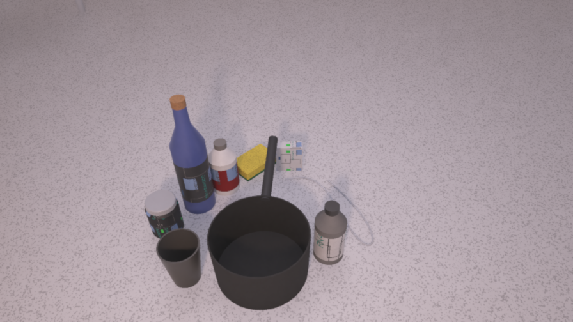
**Check whether the pot at <260, 246> lies at a greater depth than the sponge at <252, 162>.**
No.

**What is the distance between the camera and the box at <289, 156>? Answer in centimetres. Leave out the unit.**
108.4

**Please tell me the depth of pixel <277, 271> as seen from the camera. Answer in centimetres. Leave out the unit.**
88.7

**depth from camera for pixel <430, 86>
Answer in centimetres. Leave out the unit.**
140.9

**What's the distance from my viewpoint to pixel <165, 253>? Answer in centimetres. Leave out the unit.**
84.8

**how far between the sponge at <252, 162> and the box at <289, 156>
Answer in centimetres. Leave out the unit.**
9.7

**Could you estimate how far pixel <246, 177> is from the camera? Answer in centimetres. Leave out the unit.**
108.3

**How far back from the lens is pixel <416, 15>? Answer in centimetres. Leave out the unit.**
182.2

